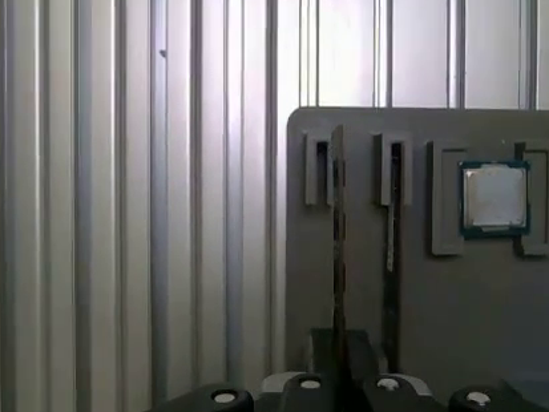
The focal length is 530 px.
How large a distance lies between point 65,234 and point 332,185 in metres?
0.143

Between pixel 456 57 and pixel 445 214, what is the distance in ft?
0.277

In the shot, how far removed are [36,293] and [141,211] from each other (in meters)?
0.070

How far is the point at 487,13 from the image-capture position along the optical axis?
269 mm

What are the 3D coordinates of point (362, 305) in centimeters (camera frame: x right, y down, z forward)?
(4.5, 5.1, 27.2)

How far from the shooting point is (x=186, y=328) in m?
0.283

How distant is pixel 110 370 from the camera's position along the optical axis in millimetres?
286

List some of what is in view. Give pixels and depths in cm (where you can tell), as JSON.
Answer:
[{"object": "ram", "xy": [338, 218]}, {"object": "chip", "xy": [495, 198], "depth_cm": 25.6}]

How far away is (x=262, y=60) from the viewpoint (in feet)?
0.897

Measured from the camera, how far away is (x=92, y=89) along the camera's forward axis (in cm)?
27.7

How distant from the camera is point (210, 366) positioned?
284mm

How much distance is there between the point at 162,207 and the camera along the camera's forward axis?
0.280 metres

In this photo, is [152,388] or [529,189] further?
[152,388]

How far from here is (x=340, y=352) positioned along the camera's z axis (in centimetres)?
14.2

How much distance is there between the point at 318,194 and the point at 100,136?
0.388 ft

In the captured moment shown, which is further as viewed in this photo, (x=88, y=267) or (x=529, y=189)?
(x=88, y=267)

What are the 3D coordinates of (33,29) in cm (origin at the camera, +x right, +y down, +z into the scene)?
(-12.6, -9.2, 27.5)
